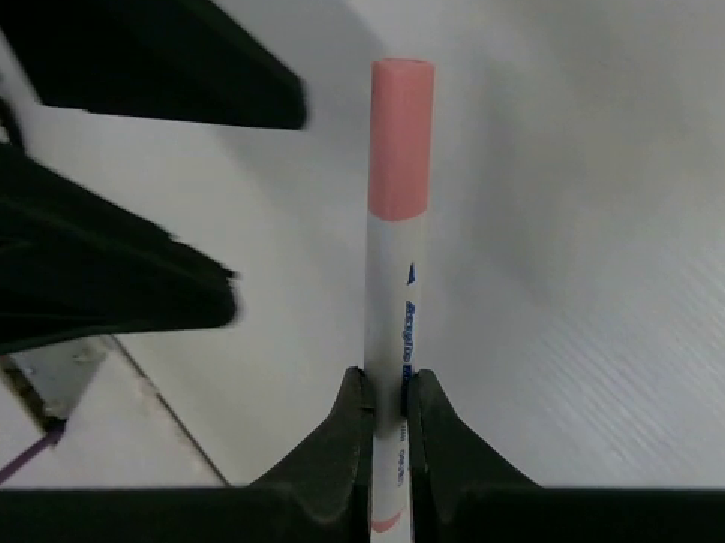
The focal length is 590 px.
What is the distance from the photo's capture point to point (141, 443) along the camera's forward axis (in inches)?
14.51

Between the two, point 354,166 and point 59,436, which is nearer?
point 354,166

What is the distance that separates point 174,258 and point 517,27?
15.4 cm

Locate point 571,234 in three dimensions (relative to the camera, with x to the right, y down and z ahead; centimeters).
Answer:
(7.6, -1.4, 20.9)

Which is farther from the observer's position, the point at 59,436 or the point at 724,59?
the point at 59,436

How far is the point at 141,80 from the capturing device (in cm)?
15.6

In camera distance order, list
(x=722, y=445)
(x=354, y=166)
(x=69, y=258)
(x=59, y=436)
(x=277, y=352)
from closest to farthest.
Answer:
(x=69, y=258) → (x=722, y=445) → (x=354, y=166) → (x=277, y=352) → (x=59, y=436)

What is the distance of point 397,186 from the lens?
119mm

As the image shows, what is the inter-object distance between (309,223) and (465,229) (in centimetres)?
7.6

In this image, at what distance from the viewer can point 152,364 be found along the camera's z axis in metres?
0.354

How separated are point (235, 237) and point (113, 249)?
193 millimetres

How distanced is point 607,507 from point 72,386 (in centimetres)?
41.3

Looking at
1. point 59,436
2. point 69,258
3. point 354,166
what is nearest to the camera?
point 69,258

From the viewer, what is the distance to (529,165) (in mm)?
212

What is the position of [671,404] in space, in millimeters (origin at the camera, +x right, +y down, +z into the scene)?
(111, 48, 202)

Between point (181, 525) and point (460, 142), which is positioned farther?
point (460, 142)

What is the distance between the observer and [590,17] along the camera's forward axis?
19.2 cm

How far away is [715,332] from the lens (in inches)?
7.48

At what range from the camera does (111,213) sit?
10.5 cm

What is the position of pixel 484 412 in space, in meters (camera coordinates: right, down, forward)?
(0.051, 0.059, 0.243)

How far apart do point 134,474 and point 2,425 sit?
152mm

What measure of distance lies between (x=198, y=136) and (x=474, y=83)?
0.471ft

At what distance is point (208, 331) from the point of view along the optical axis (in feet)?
1.054
